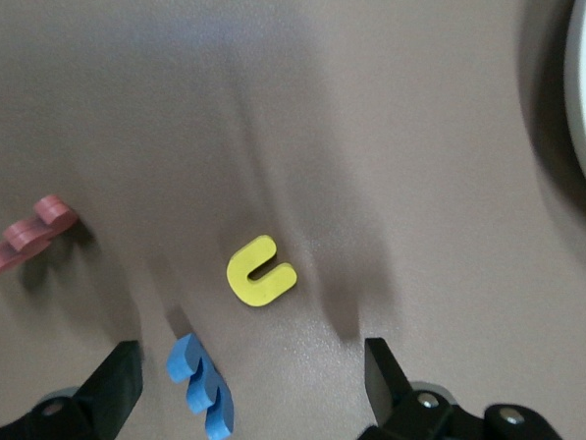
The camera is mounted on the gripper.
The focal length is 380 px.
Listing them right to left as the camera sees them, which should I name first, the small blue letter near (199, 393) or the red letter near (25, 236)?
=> the small blue letter
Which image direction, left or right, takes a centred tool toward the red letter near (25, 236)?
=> left
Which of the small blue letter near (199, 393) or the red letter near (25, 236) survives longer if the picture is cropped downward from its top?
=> the small blue letter
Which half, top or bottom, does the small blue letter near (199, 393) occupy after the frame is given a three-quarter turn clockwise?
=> bottom
